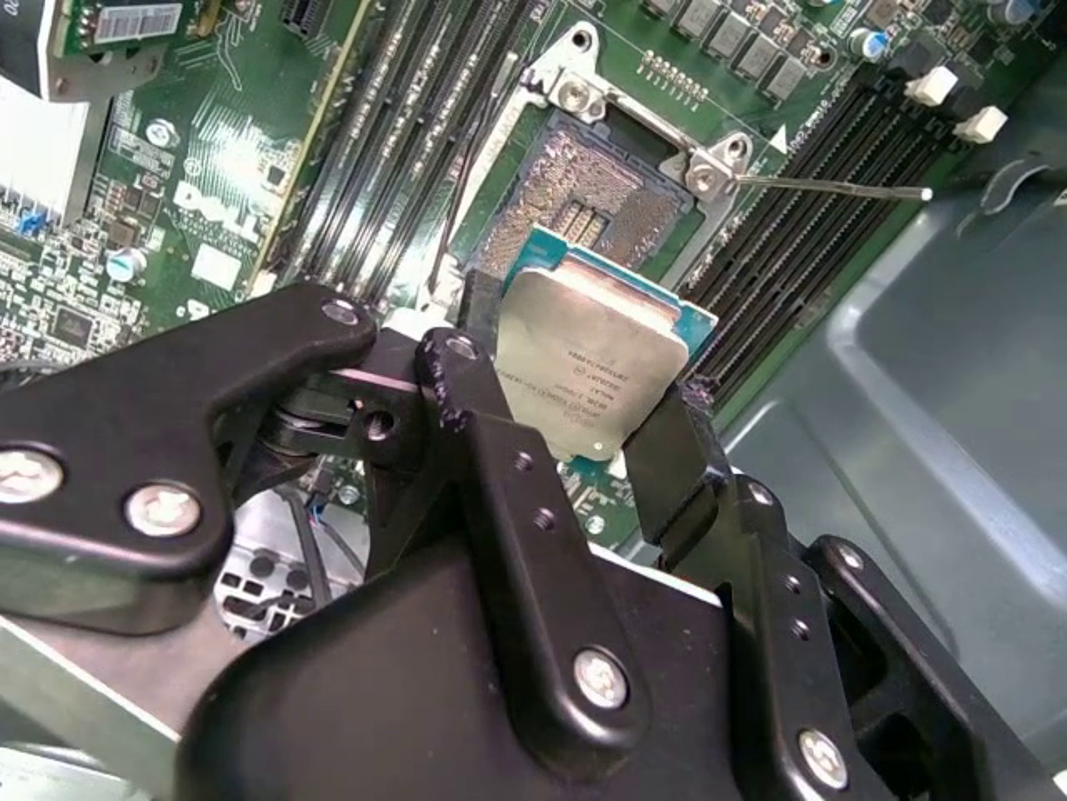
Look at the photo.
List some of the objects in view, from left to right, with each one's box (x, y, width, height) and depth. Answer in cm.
- green motherboard: [0, 0, 1055, 424]; 19.3 cm
- metal CPU socket: [470, 117, 224, 160]; 20.0 cm

